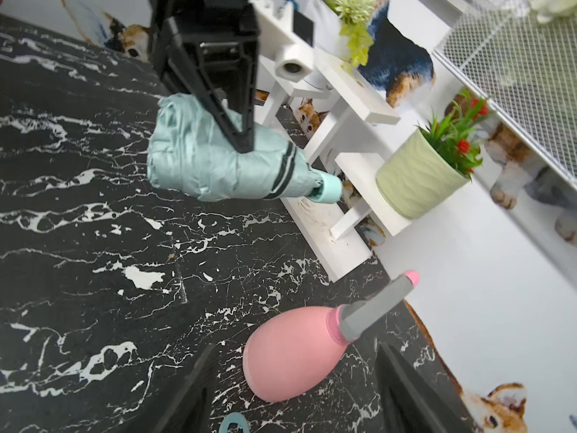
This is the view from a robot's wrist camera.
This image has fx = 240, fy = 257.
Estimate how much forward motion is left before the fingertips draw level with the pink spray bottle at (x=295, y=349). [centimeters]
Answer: Approx. 9.2 cm.
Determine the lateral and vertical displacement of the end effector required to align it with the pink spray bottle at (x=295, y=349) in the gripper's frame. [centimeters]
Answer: Left: 0.4 cm; down: 11.8 cm.
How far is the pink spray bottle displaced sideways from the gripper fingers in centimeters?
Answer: Left: 0.4 cm.
